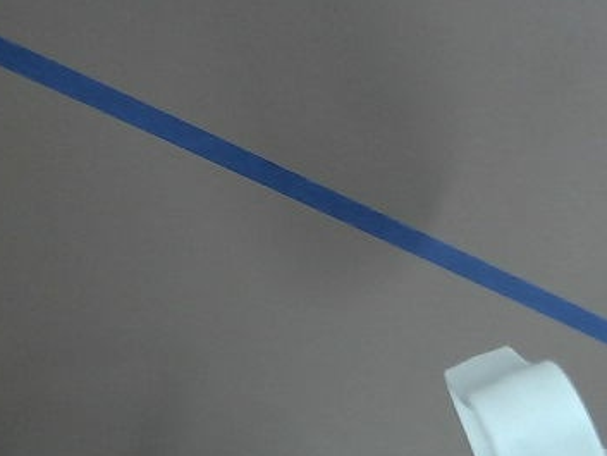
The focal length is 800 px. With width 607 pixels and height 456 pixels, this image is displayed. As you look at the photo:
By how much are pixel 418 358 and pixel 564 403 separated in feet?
0.608

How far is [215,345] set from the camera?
0.335 meters

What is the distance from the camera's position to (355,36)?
12.84 inches

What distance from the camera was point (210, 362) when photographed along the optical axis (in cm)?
33.6

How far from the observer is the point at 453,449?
349 mm

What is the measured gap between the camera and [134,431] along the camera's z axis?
336mm

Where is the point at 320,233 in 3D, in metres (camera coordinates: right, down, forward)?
(0.007, 0.002, 0.334)

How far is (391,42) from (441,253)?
0.090 metres

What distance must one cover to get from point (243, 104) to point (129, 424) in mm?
139

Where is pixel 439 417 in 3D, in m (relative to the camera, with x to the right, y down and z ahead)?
(0.060, 0.084, 0.347)

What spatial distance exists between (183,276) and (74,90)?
0.269 feet

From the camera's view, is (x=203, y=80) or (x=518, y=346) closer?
(x=203, y=80)

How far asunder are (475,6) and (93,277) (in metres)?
0.189

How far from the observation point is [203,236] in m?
0.330

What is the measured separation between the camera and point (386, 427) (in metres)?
0.346

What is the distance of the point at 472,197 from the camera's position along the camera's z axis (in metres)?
0.337

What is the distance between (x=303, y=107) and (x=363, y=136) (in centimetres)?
2.7

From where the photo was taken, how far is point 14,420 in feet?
1.088

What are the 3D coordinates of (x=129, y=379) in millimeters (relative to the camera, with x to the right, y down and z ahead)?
(-71, 62, 334)

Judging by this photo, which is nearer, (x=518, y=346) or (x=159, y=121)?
(x=159, y=121)
